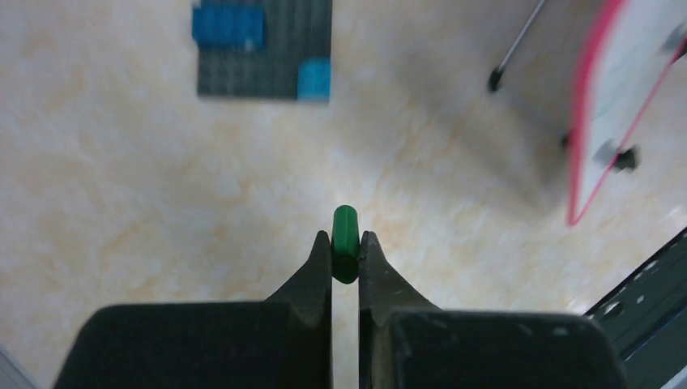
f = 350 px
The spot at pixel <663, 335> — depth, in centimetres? Maybe 38.9 centimetres.
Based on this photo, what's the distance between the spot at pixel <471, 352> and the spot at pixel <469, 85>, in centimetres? Estimated: 37.8 centimetres.
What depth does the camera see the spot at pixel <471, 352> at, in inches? It's roughly 1.3 inches from the lens.
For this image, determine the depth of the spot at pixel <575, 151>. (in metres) The camera is 0.200 metres from the spot at pixel <575, 151>.
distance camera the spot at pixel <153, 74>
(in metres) 0.340 metres.
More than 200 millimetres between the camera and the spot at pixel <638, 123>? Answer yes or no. yes
